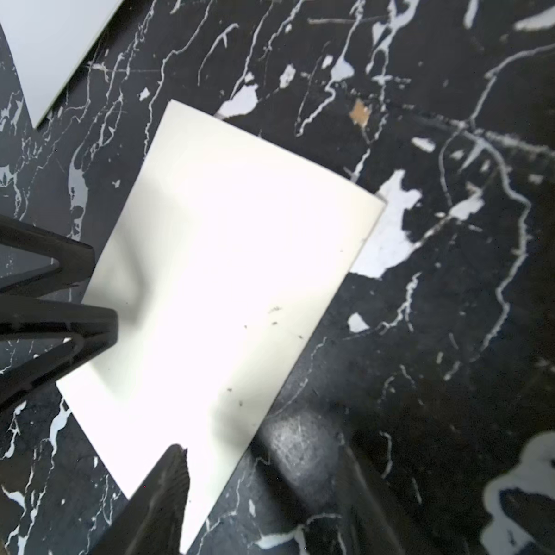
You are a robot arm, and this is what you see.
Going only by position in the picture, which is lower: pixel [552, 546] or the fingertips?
pixel [552, 546]
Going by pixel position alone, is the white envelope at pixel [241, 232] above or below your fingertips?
above
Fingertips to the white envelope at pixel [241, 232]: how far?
~7.3 centimetres
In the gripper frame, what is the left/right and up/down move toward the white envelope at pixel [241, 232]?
left 1.0 centimetres, up 5.0 centimetres
